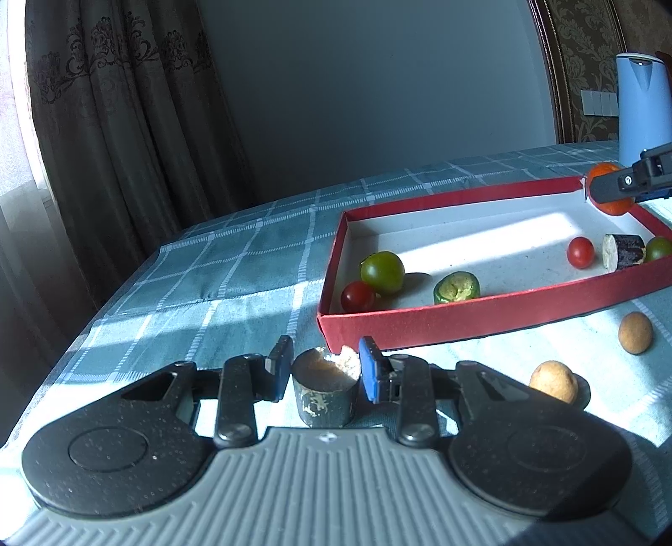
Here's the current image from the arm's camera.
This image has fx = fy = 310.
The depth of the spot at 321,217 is 18.0 inches.
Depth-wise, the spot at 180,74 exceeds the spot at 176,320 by 24.2 inches.
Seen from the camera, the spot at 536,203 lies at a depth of 11.9 inches.
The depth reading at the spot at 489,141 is 38.0 inches.
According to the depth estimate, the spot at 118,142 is 25.4 inches from the camera.
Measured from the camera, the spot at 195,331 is 10.7 inches away.
